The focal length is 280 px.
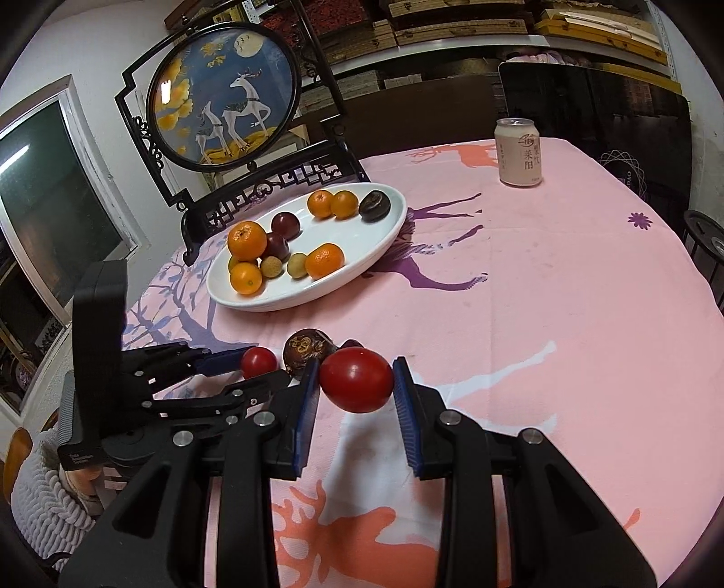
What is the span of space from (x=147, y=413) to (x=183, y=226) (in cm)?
48.0

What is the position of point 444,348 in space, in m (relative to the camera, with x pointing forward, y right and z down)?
(0.183, 0.059, 0.037)

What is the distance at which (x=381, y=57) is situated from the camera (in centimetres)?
80.3

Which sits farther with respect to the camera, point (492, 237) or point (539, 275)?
point (492, 237)

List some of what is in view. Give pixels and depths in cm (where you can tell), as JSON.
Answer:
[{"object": "drink can", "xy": [518, 151], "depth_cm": 27.7}, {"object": "black stand", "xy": [226, 99], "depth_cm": 36.9}, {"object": "dark brown fruit", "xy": [307, 350]}, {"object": "white oval plate", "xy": [388, 225]}]

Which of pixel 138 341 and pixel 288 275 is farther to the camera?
pixel 138 341

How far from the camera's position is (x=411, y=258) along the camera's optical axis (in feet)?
0.875

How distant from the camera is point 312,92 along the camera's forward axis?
1003mm

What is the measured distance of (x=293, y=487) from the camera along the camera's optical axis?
0.456 feet

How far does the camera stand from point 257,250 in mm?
285

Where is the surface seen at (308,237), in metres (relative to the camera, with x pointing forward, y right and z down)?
(0.359, -0.066, -0.076)

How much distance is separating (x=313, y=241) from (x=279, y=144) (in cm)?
104.8

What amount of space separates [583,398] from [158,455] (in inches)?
7.81

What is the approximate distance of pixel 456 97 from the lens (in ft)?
2.686

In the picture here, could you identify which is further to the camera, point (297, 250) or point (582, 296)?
point (297, 250)

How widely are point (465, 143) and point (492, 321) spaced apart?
0.483m

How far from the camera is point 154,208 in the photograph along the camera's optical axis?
108.9cm

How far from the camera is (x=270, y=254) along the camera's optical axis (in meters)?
0.310
